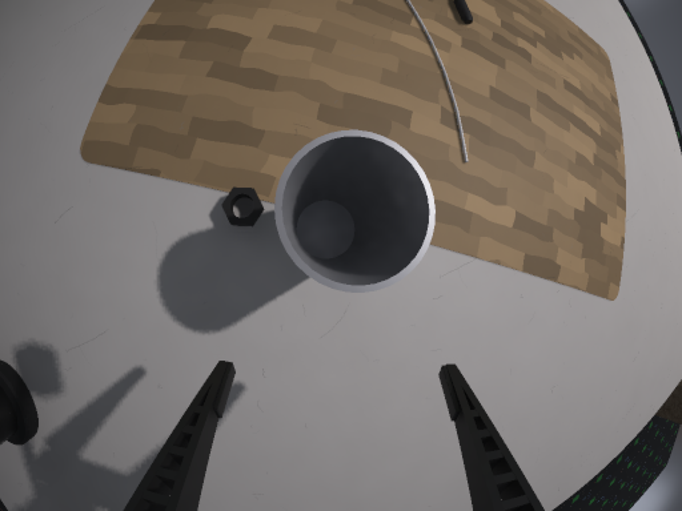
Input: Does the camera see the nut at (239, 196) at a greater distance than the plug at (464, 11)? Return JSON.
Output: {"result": false}
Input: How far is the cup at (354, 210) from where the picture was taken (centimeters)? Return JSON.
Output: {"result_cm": 21.9}
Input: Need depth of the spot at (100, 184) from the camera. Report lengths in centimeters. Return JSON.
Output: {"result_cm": 19.7}
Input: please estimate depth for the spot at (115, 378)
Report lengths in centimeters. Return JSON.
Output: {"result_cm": 19.8}
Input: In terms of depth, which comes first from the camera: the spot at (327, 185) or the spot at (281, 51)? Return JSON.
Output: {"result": "spot at (327, 185)"}
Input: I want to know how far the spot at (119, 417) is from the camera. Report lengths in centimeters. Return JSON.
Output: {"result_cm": 19.7}
